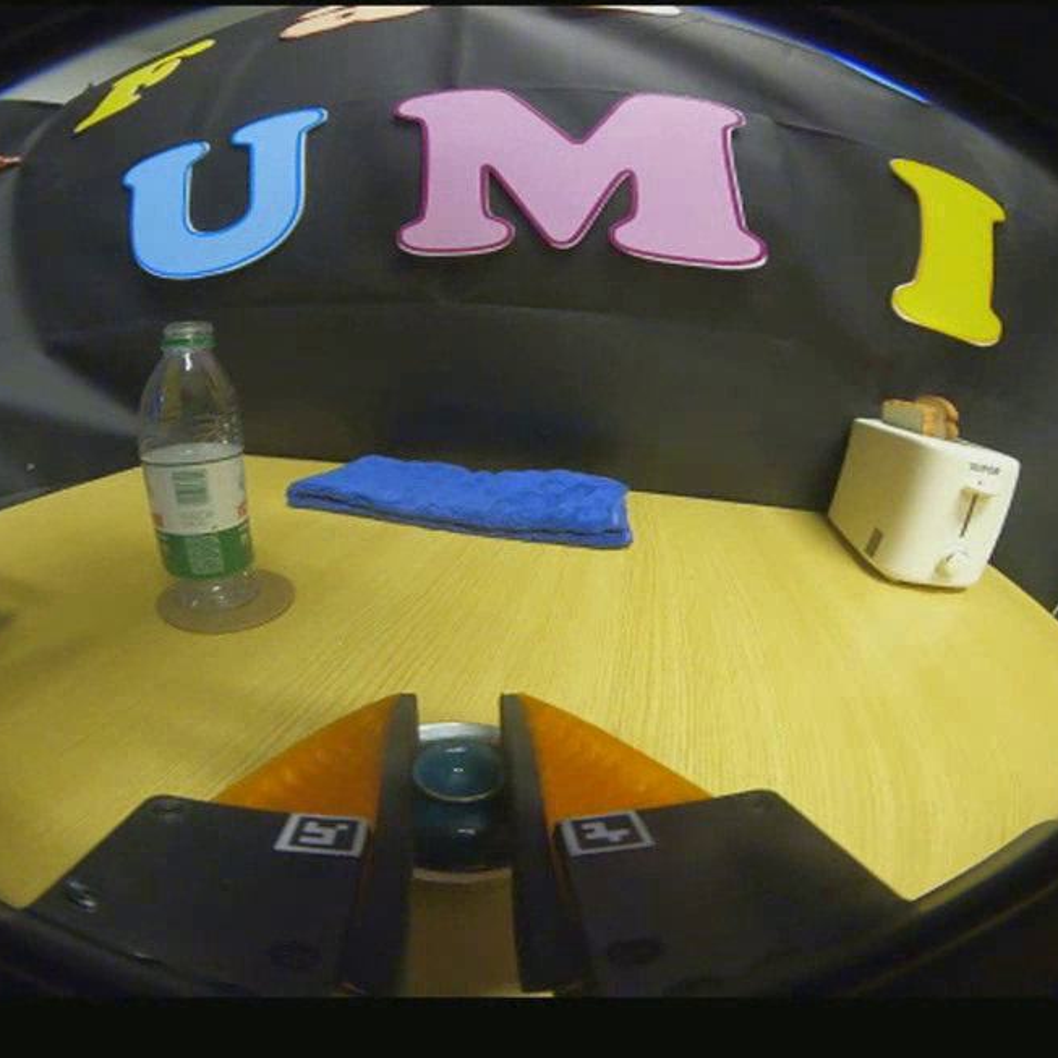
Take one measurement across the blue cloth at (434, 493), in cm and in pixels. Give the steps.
Physical span ≈ 37.5 cm
Edge pixels: (298, 480), (625, 513)
Span in the image = sqrt((625 - 298)^2 + (513 - 480)^2) = 329 px
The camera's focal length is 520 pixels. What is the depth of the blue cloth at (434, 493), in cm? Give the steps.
Depth = focal length * physical span / span in the image = 520 * 37.5 / 329 = 59.3 cm
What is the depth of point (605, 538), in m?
0.486
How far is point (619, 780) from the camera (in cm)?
9.1
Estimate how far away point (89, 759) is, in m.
0.190
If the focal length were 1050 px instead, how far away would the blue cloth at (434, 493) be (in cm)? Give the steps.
Depth = focal length * physical span / span in the image = 1050 * 37.5 / 329 = 119.7 cm
